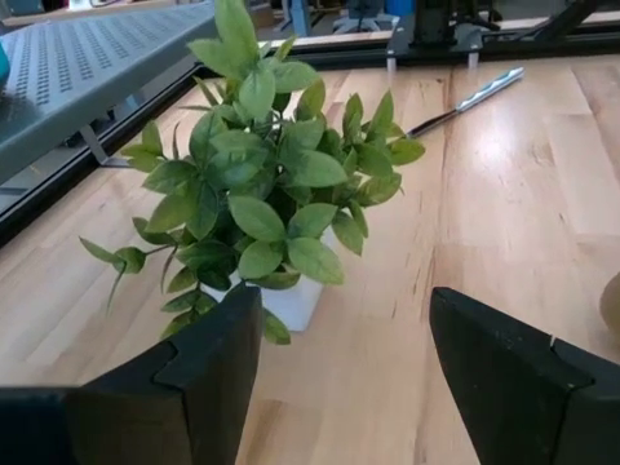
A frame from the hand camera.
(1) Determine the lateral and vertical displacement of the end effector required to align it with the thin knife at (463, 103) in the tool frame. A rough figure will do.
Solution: 0.15 m to the right, 0.04 m up
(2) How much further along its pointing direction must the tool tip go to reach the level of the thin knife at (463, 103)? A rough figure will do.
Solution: 0.38 m
